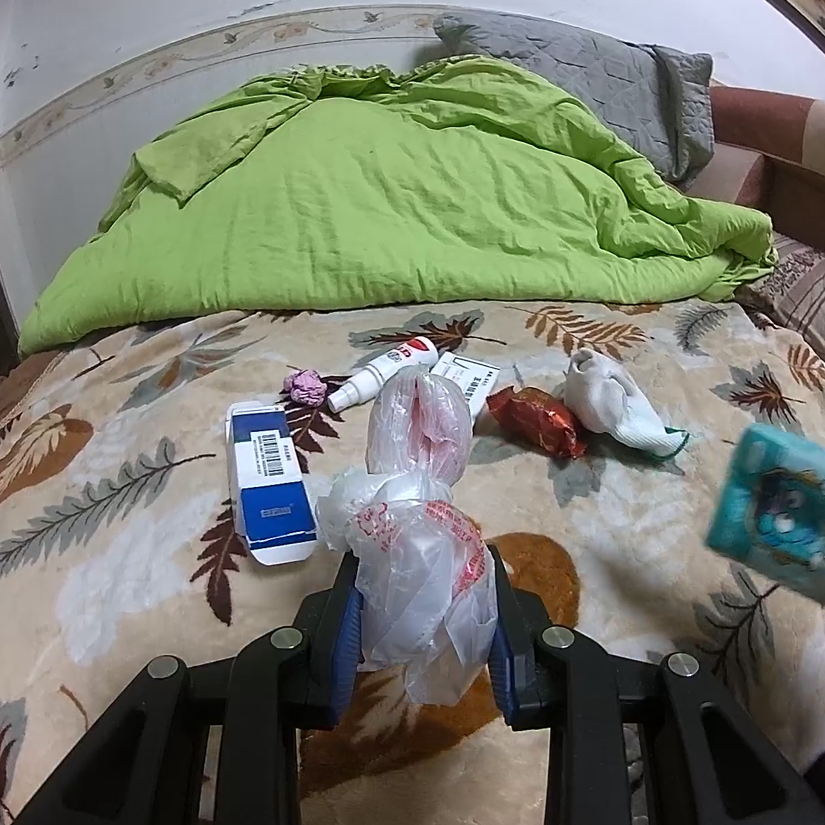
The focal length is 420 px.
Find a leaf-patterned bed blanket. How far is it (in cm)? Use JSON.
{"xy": [84, 575], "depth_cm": 18.1}
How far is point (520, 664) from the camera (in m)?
0.073
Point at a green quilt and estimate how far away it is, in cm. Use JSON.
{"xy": [392, 200], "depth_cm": 50.7}
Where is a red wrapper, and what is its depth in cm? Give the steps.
Position in the image: (537, 421)
Edge pixels: (491, 395), (585, 443)
Apparent size = sqrt((585 - 491)^2 + (443 - 395)^2) = 106 px
True size ≈ 7.0 cm
Depth = focal length * true size / apparent size = 420 * 7.0 / 106 = 27.7 cm
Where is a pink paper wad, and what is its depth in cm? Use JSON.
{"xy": [307, 385], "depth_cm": 30.5}
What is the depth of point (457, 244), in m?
0.519
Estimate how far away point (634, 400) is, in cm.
26.4
